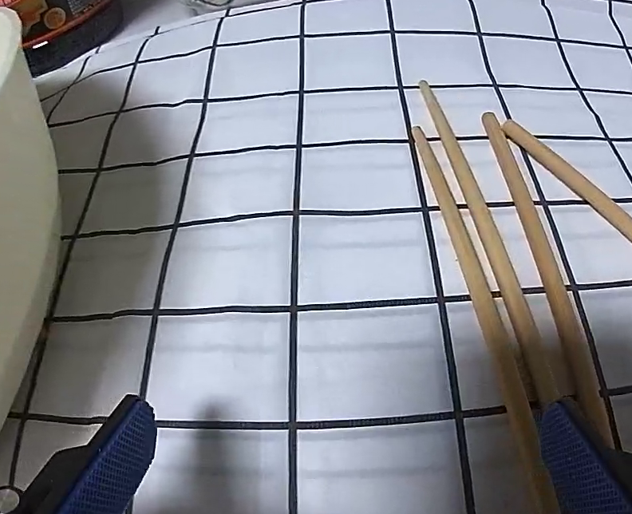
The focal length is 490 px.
By my estimate, the spot at pixel (144, 27) is 31 cm from the camera.
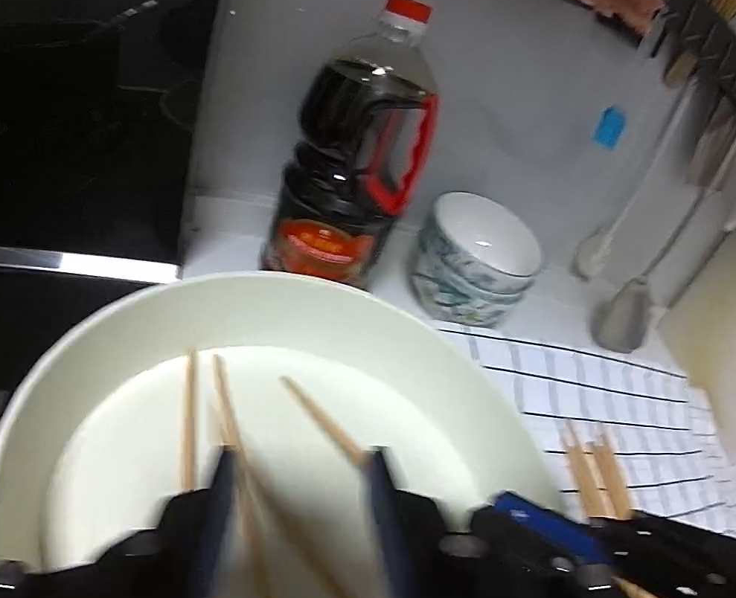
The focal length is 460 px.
By my estimate, the spot at pixel (431, 407) is 31 cm from the camera.
